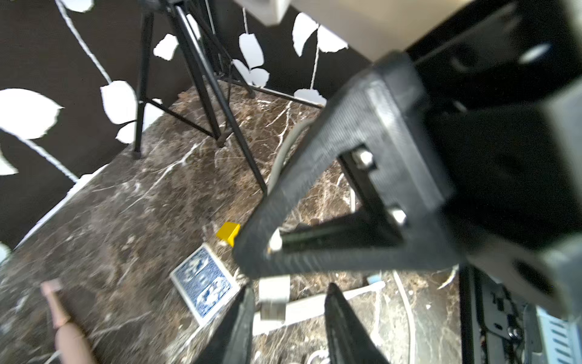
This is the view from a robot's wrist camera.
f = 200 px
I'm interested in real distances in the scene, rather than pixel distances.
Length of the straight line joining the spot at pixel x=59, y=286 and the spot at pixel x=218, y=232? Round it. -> 0.25 m
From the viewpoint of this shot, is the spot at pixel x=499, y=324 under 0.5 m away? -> Yes
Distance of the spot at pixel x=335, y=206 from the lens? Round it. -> 0.40 m
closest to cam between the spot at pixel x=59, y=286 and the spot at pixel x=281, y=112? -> The spot at pixel x=59, y=286
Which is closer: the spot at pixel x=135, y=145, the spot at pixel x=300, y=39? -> The spot at pixel x=135, y=145
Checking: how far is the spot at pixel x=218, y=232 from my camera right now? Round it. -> 0.37 m
